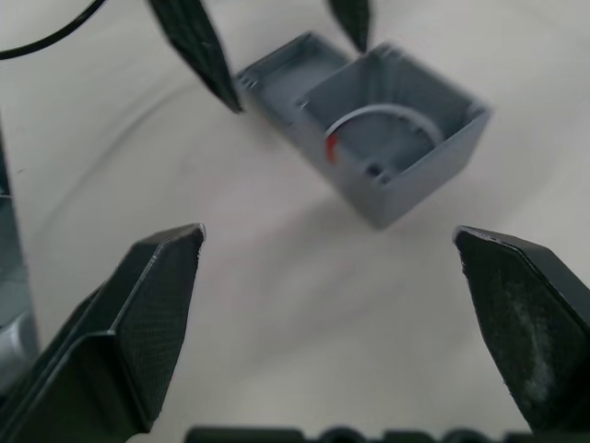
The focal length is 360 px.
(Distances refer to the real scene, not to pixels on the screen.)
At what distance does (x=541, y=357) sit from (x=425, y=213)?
0.425ft

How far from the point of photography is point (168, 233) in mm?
94

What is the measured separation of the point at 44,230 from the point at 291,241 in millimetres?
161

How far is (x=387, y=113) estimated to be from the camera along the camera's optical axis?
0.217 metres

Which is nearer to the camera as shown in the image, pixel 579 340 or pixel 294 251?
pixel 579 340

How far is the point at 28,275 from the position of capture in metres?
0.214

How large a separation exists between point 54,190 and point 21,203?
2.4 centimetres

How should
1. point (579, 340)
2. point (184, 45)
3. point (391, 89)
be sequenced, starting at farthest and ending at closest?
point (391, 89) > point (184, 45) > point (579, 340)

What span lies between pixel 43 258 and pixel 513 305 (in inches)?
9.63

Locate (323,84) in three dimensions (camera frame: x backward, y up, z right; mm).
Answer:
(-197, 73, 16)

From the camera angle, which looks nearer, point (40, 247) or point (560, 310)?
point (560, 310)

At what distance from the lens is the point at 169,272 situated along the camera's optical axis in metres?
0.077

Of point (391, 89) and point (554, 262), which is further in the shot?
point (391, 89)

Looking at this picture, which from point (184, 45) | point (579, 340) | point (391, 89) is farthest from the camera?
point (391, 89)

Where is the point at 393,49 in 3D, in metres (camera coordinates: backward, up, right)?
(-0.194, 0.091, 0.054)

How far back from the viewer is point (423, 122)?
20.2cm

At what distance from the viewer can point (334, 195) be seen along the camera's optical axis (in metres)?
0.206

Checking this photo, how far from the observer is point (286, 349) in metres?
0.162

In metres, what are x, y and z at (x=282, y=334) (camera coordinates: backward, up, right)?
(-0.166, -0.054, -0.005)

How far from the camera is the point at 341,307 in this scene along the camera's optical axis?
0.170m

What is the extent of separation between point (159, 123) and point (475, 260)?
232mm

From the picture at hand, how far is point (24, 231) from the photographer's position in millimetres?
229

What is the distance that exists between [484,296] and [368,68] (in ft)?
0.517
